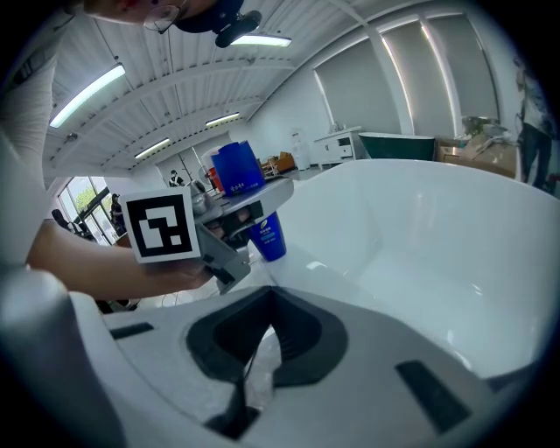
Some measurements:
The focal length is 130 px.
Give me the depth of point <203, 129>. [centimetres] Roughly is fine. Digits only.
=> 434
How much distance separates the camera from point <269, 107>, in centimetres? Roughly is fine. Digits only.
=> 373
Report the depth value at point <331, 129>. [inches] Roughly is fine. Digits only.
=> 108
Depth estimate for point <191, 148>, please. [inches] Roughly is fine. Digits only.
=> 177
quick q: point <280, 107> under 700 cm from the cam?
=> yes
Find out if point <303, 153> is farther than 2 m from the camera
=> yes
